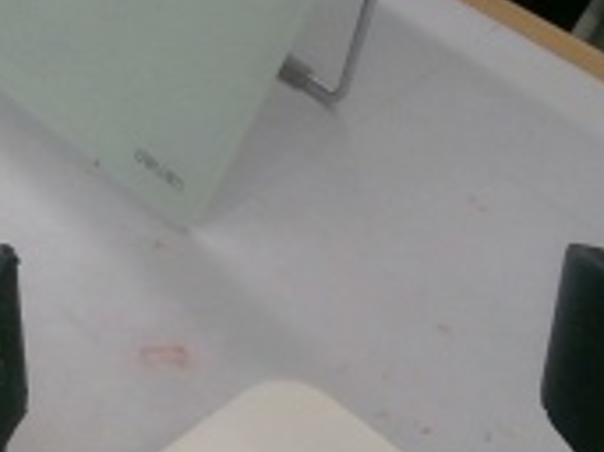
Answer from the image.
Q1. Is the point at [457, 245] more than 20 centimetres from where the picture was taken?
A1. Yes

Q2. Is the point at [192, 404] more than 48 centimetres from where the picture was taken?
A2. No

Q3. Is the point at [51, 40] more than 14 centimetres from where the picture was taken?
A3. Yes

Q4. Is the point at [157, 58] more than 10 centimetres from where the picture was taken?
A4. Yes

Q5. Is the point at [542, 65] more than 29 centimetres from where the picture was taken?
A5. Yes

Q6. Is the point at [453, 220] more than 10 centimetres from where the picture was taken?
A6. Yes

